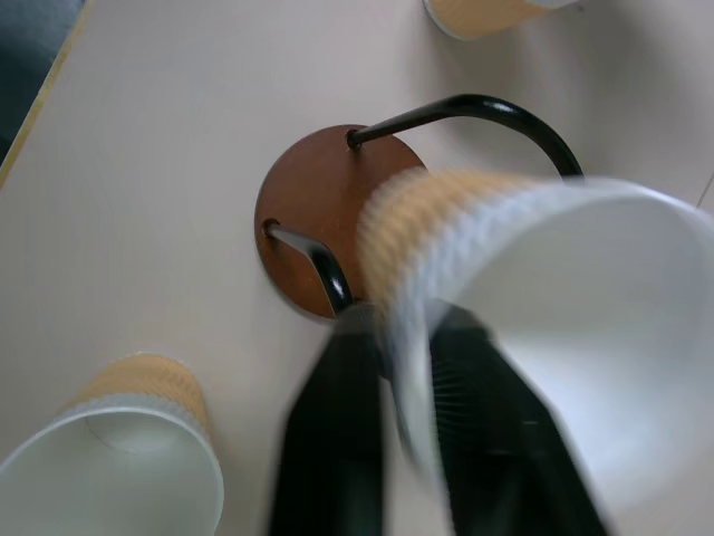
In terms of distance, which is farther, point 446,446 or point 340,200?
point 340,200

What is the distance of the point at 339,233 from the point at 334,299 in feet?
0.450

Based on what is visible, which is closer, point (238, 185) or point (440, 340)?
point (440, 340)

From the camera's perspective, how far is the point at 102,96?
0.676 feet

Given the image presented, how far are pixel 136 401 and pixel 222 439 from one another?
0.338 feet

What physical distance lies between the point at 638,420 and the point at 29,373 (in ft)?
0.836

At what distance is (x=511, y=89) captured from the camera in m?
0.272

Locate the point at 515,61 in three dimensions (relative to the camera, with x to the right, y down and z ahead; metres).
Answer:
(0.101, -0.127, 0.270)

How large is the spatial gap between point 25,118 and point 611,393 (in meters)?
0.254

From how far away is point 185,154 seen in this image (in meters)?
0.222

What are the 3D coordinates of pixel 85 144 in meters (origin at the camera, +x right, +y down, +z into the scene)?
(-0.126, -0.059, 0.207)

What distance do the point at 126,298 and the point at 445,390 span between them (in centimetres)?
20.1

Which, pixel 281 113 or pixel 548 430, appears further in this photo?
pixel 281 113

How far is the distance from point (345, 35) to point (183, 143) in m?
0.104

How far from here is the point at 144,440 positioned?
23.7 centimetres

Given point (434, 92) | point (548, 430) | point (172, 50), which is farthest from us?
point (434, 92)

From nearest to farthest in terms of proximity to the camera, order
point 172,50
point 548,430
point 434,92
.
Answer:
point 548,430 < point 172,50 < point 434,92

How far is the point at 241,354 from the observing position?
0.811ft

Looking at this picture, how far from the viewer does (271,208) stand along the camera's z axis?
0.766ft

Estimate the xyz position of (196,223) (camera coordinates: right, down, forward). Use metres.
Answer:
(-0.080, -0.023, 0.229)

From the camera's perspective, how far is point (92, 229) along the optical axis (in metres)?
0.214

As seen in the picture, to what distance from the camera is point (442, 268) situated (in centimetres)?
8.1

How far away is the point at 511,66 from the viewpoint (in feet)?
0.883
